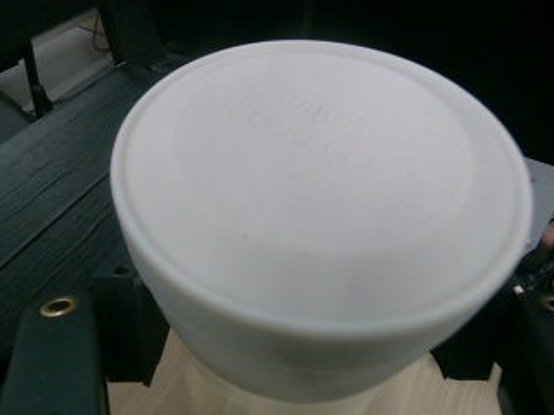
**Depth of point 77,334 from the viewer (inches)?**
2.4 inches

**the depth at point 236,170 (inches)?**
2.4 inches

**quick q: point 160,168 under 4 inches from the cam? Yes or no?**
yes

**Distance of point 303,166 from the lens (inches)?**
2.5 inches

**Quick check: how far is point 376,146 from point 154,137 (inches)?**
1.5 inches

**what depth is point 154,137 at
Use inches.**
2.5 inches

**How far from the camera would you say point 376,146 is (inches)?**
2.6 inches

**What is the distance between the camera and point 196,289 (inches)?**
1.9 inches

